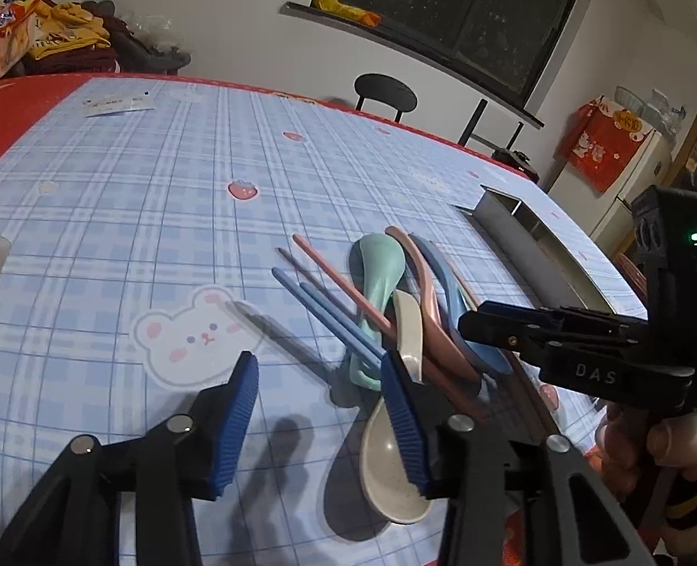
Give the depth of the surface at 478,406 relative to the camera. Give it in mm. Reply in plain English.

The depth of the surface at 478,406 is 186 mm.

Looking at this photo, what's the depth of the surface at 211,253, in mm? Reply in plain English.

From the viewpoint of this photo, the surface at 211,253 is 192 mm away.

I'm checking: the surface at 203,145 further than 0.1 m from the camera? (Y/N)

Y

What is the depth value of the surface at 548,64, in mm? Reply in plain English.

The distance from the camera to the surface at 548,64 is 1433 mm.

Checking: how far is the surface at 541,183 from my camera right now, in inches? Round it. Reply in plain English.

The surface at 541,183 sits 79 in from the camera.

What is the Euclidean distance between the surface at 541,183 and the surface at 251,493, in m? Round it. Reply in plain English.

The 3D distance between the surface at 541,183 and the surface at 251,493 comes to 2.48 m.

